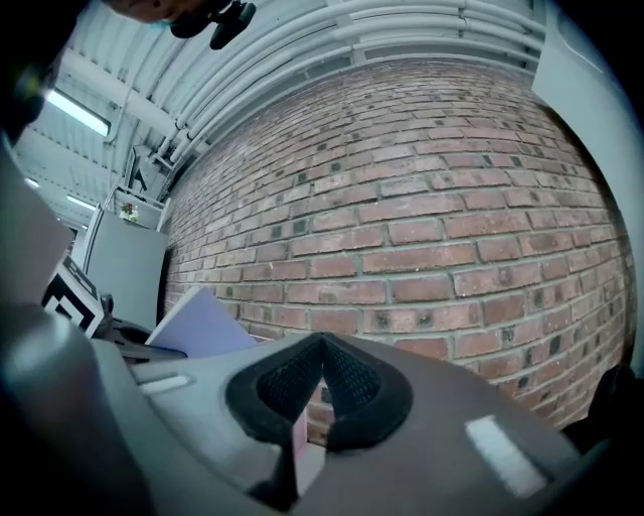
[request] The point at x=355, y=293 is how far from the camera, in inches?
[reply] 12.0 in
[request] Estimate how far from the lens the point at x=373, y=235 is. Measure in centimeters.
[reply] 31.8 cm
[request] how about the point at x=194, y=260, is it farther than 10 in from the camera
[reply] yes
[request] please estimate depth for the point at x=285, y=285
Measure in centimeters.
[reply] 37.9 cm
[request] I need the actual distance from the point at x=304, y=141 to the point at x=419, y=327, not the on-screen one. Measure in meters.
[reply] 0.679 m
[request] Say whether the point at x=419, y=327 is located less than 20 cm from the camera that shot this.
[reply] no
